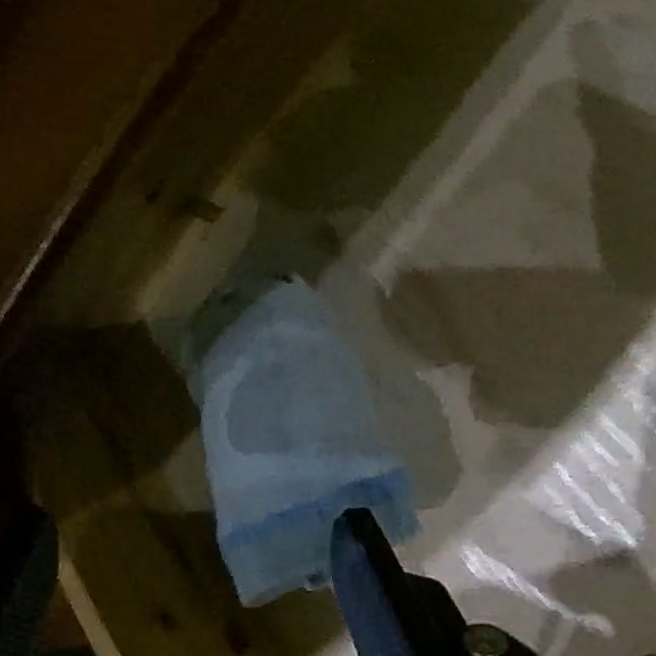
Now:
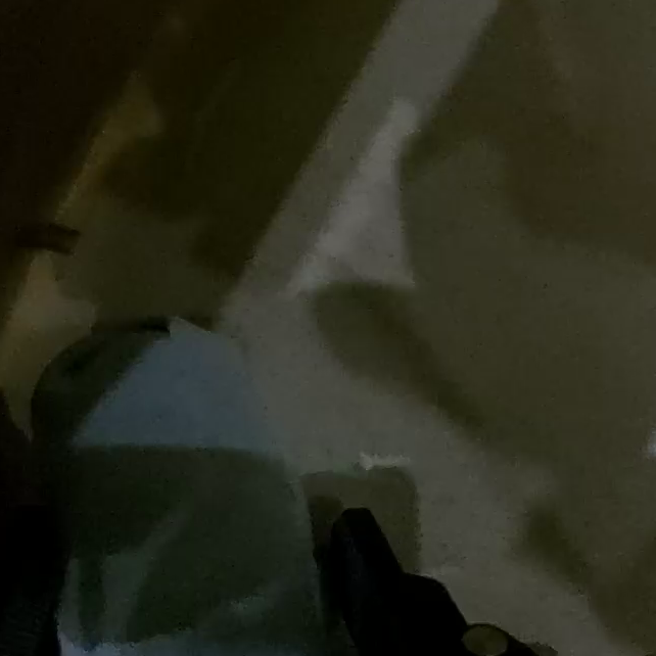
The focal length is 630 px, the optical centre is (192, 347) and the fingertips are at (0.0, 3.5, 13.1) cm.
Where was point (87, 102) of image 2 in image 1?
[246, 119]
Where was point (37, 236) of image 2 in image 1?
[195, 207]
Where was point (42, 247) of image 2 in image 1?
[196, 216]
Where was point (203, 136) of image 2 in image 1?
[327, 157]
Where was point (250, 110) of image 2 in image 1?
[363, 145]
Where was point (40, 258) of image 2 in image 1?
[194, 223]
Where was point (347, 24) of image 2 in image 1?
[440, 92]
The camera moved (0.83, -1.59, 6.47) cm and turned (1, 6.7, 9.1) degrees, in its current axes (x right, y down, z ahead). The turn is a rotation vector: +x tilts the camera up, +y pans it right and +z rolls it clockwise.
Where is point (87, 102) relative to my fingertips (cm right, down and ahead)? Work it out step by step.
Match in image 1: (246, 119)
Lens distortion: too large to triangulate
Estimated depth ≈ 16.0 cm
Right of the camera ≈ -2.9 cm
Down from the camera ≈ -6.6 cm
Offset = (right, down, depth) - fingertips = (-2.9, -6.6, 16.0) - (0.0, 3.5, 13.1) = (-2.9, -10.1, 2.9) cm
Would closing now pinch that exact spot? no
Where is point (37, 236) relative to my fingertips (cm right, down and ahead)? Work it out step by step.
Match in image 1: (195, 207)
Lens distortion: small
Without the rotation = (195, 207) rotated by (-1, -6.7, -9.1) degrees = (100, 225)
Disparity in x = 100 - 37 = 63 px
Pixels from centre = 100 - 192 = -92 px
Depth = (focal length * move right - pixels from centre * move ahead) / disparity = (630 * 0.83 - (-92) * 6.47) / 63 = (522.9 - (-595.24)) / 63 = 1118.14 / 63 = 17.7 cm
Right of the camera = (x - centre x) * depth / focal length = (37 - 192) * 17.7 / 630 = -4.4 cm
Down from the camera = (y - centre y) * depth / focal length = (236 - 347) * 17.7 / 630 = -3.1 cm
Offset = (right, down, depth) - fingertips = (-4.4, -3.1, 17.7) - (0.0, 3.5, 13.1) = (-4.4, -6.6, 4.6) cm
Would closing now pinch that exact spot? no
